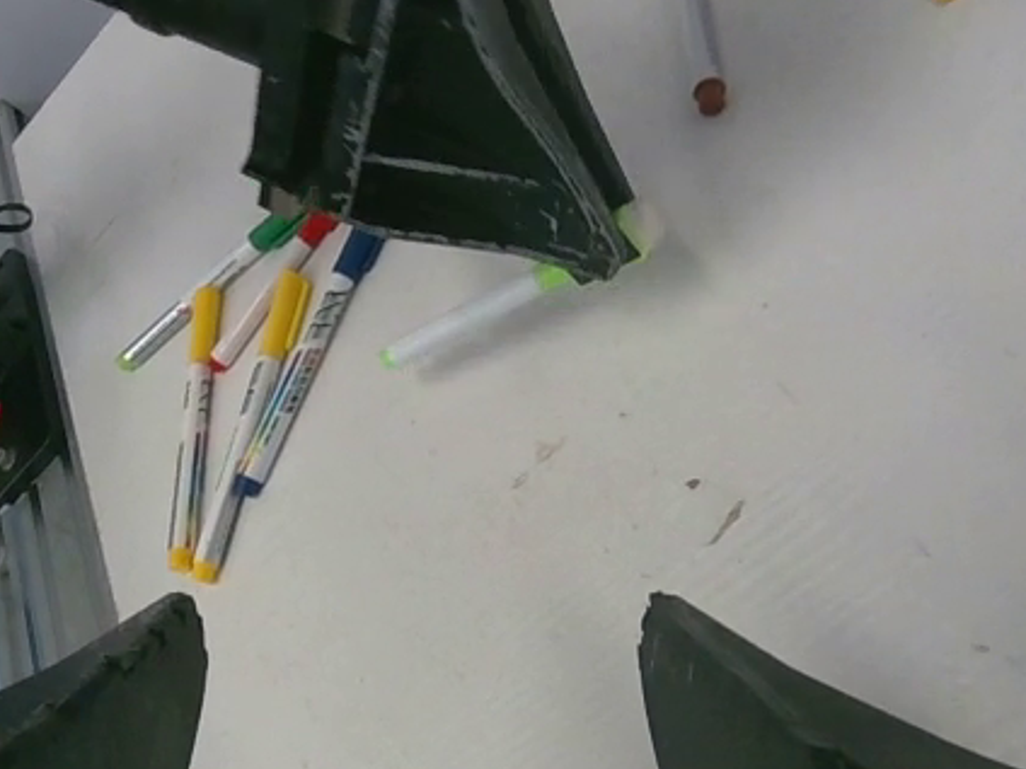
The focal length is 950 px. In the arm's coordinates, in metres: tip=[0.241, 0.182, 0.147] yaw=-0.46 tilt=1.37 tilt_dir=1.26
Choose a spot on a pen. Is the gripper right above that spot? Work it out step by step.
Pen: pixel (163, 325)
Where the gripper would land: (716, 743)
Offset right in the picture ≈ -0.246 m
Offset up in the picture ≈ 0.229 m
Picture right, in the arm's axes = (cos(yaw), sin(yaw)) = (cos(-0.46), sin(-0.46)) = (0.896, -0.444)
Picture up, in the arm's axes = (-sin(yaw), cos(yaw)) = (0.444, 0.896)
Move = offset right × picture right + offset up × picture up = -0.246 × (0.896, -0.444) + 0.229 × (0.444, 0.896) = (-0.119, 0.314) m
Target = tip + move = (0.241, 0.182) + (-0.119, 0.314) = (0.122, 0.496) m
Distance to move = √((-0.119)² + 0.314²) = 0.336 m
Lined up (within 0.02 m)? 0.336 ≥ 0.02, so no
